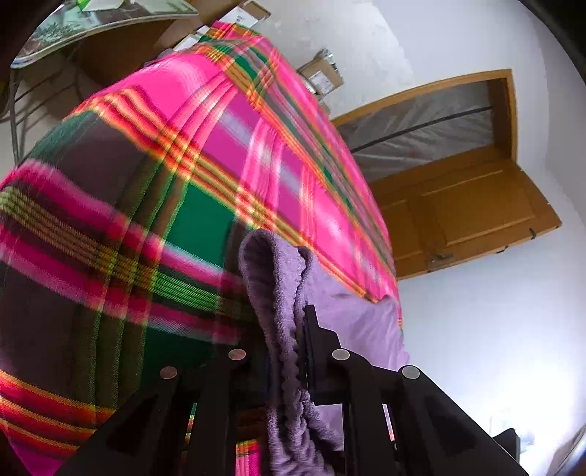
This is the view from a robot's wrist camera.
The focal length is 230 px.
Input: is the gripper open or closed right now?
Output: it looks open, with a gap between the two black fingers.
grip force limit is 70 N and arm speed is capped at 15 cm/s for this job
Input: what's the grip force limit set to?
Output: 70 N
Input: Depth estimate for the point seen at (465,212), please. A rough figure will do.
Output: 121 centimetres
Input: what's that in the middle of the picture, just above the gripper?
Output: it's a crumpled purple-grey piece of cloth.
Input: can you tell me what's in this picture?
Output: a wrist camera view of a colourful plaid cover with a crumpled purple-grey cloth on it, with a black gripper at the bottom and wooden panels and a pale wall off to the right.
